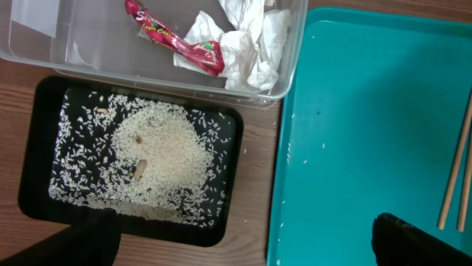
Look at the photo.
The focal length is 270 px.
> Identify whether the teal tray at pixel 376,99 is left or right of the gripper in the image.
right
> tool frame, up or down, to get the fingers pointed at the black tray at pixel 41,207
down
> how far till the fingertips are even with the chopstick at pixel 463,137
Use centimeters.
around 27.2 cm
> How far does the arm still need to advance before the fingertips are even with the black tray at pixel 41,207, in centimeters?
around 21.3 cm
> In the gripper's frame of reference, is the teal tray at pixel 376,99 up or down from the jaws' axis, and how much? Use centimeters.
5.8 cm down
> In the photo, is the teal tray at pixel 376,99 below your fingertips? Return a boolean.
false
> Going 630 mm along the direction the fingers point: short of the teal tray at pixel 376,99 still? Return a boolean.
false
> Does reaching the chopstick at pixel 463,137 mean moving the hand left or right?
right
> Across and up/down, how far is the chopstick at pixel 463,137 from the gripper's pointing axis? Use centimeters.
31.7 cm right; 10.8 cm down
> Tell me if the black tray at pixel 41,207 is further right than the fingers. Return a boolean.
false
